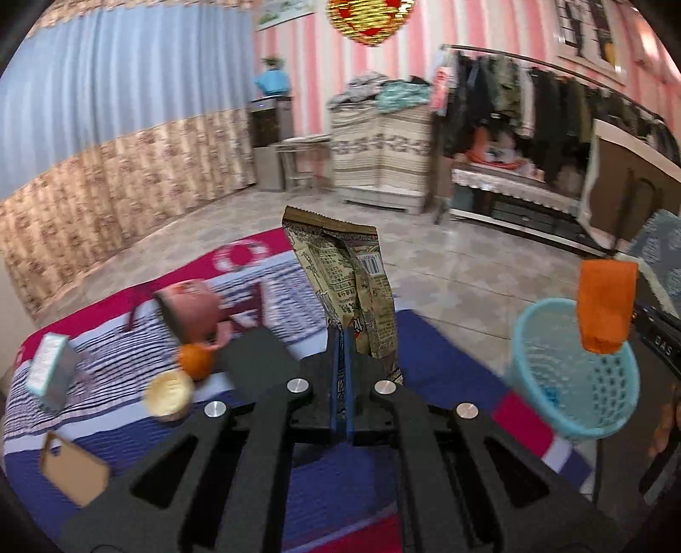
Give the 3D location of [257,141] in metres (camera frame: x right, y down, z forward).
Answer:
(-0.888, -1.388, 2.481)

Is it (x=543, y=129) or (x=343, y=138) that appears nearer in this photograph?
(x=543, y=129)

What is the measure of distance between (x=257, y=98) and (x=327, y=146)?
1.120 m

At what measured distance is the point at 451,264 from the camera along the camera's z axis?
1346 millimetres

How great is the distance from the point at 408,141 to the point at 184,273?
5.660 feet

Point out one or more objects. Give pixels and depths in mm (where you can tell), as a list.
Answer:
- small yellow lid [168,394]: 215 mm
- pink cup [192,311]: 256 mm
- teal box [47,374]
- tan phone case [72,472]
- black case [256,366]: 246 mm
- orange wrapper [605,306]

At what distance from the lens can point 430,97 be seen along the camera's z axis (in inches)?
54.79

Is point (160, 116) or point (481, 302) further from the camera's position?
point (160, 116)

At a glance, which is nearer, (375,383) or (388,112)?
(375,383)

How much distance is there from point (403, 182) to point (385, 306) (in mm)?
1881

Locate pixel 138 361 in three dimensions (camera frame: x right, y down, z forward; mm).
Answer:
(-261, 117, 250)

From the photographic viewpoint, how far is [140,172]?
5.497 feet

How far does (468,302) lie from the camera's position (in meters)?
1.088

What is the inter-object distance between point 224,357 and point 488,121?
71.21 inches

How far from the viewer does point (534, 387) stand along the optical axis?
0.213 m

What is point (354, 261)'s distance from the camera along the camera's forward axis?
128 millimetres

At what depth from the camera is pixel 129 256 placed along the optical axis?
1620mm

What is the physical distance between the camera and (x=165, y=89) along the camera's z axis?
1.526 meters
